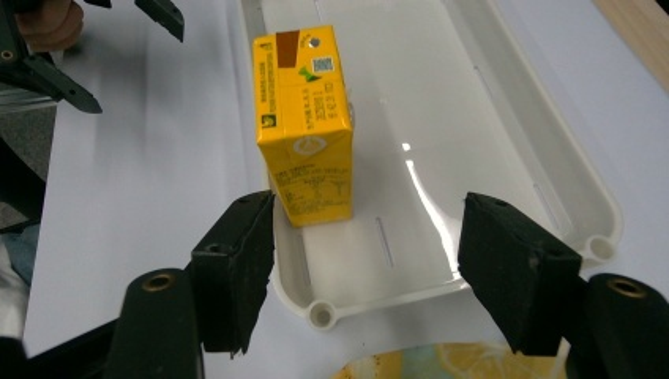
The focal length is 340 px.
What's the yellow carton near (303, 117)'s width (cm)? I'd say 4cm.
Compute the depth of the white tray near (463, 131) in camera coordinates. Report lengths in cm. 27cm, roughly.
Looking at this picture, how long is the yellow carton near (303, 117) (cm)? About 11cm.
